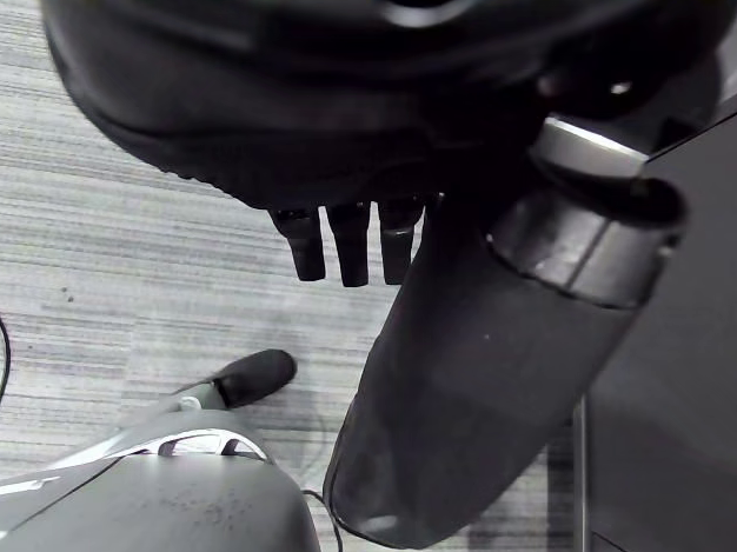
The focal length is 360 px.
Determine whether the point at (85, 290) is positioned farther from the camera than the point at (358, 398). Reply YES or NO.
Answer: YES
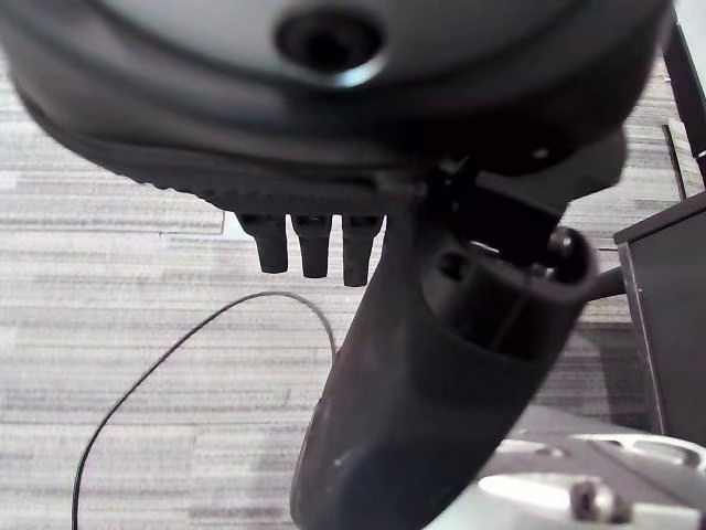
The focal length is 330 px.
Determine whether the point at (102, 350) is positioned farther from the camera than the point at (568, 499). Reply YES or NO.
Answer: YES
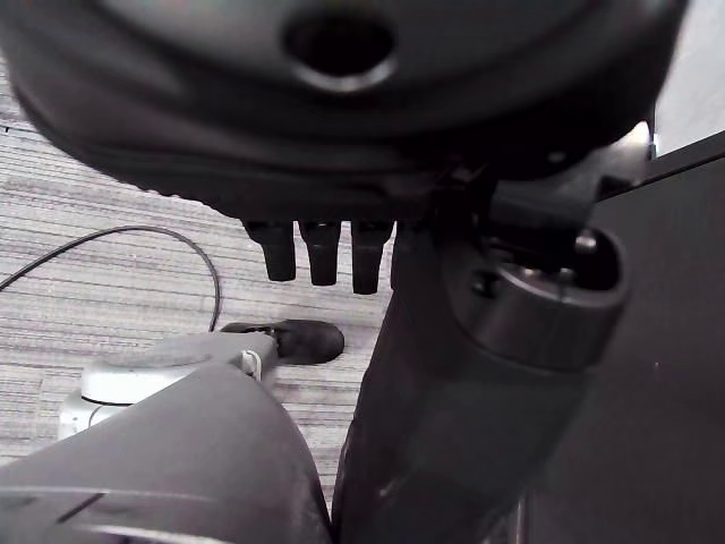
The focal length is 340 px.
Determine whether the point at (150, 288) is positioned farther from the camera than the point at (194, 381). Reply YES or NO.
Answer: YES
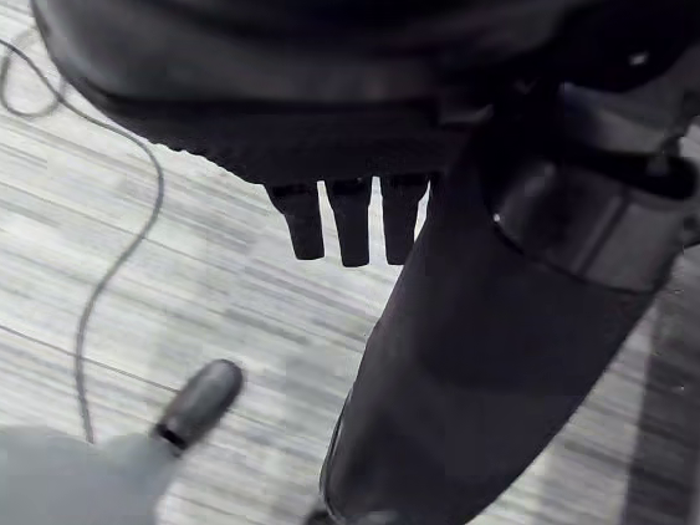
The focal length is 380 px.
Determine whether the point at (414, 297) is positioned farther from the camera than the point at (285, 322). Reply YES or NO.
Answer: NO
